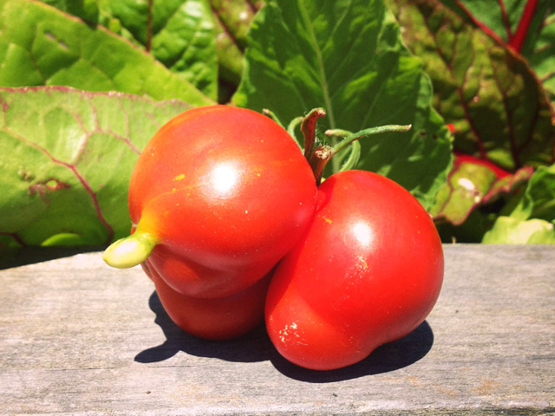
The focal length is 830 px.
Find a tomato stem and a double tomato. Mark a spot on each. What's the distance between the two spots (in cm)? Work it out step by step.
Tomato stem: at (346, 140), depth ≈ 20.5 cm
Double tomato: at (276, 241), depth ≈ 19.3 cm
Offset in the image plane ≈ 3.0 cm
Depth offset = 20.5 − 19.3 = 1.2 cm
Distance = √(offset in the image plane² + depth offset²) = √(3.0² + 1.2²) = 3.2 cm
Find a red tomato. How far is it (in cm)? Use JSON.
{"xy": [355, 273], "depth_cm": 19.6}
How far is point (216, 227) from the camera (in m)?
0.186
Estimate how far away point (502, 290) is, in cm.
25.2
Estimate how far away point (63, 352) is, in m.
0.216
